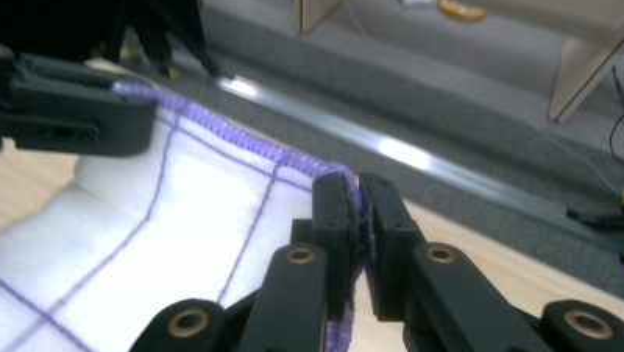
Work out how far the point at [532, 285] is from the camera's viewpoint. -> 31.8 centimetres.
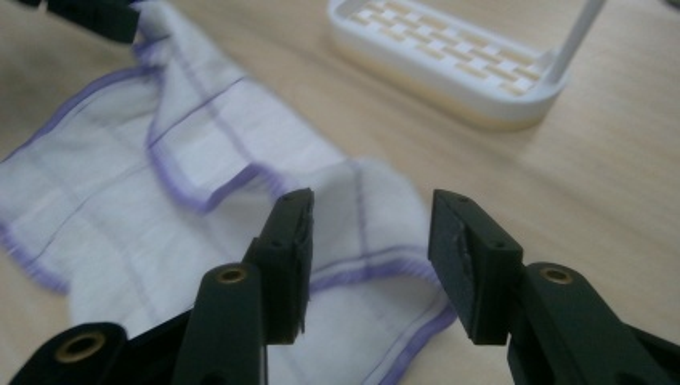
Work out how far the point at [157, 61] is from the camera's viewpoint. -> 24.4 centimetres.
